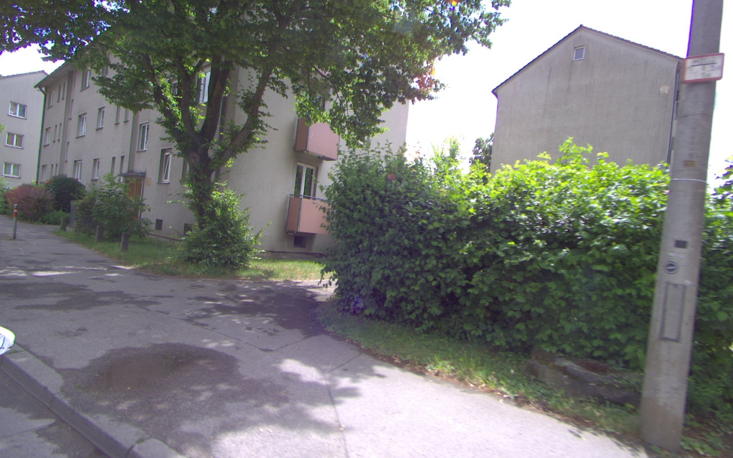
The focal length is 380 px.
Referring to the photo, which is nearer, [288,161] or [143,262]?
[143,262]

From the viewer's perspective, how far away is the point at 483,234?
5.15 m

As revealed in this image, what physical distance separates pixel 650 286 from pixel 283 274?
753 cm

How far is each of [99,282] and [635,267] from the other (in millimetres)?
7704

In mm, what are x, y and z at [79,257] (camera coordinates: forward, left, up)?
(8655, 6628, -402)

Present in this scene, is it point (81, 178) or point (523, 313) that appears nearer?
point (523, 313)

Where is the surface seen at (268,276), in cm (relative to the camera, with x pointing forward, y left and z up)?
(892, 237, -84)

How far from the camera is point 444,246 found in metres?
5.06

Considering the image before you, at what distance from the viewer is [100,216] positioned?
11238 mm

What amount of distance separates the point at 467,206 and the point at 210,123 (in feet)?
21.7

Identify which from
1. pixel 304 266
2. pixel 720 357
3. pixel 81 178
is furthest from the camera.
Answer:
pixel 81 178

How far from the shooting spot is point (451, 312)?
5.43 meters

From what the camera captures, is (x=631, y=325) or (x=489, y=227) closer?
(x=631, y=325)

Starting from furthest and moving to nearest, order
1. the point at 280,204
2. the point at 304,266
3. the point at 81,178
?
the point at 81,178 → the point at 280,204 → the point at 304,266

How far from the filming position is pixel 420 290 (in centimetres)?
514

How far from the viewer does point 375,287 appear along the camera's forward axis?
540cm

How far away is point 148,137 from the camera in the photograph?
55.4 feet

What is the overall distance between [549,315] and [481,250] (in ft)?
3.65

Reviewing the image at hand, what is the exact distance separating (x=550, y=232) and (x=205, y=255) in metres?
7.22

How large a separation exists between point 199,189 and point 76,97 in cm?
2103

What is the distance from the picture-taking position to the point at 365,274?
551 cm

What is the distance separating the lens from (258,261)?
10943 mm

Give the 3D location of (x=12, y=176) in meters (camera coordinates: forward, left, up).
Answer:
(33.96, 32.10, 5.46)
